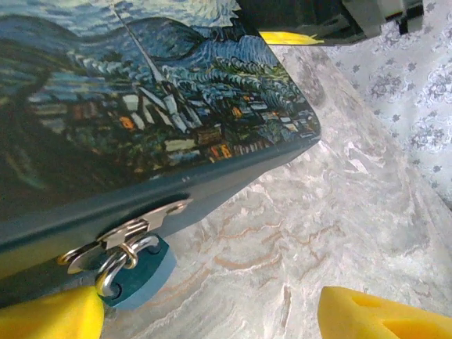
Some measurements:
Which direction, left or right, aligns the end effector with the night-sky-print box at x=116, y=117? With respect to the fingers, the night-sky-print box at x=116, y=117 is located on the left.
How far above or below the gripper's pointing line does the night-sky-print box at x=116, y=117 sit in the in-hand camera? In the wrist camera image, the vertical offset of the night-sky-print box at x=116, y=117 from the gripper's pointing line is 5.8 cm up.
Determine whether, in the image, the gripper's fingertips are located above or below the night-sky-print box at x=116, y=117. In the image, the gripper's fingertips are below the night-sky-print box at x=116, y=117.
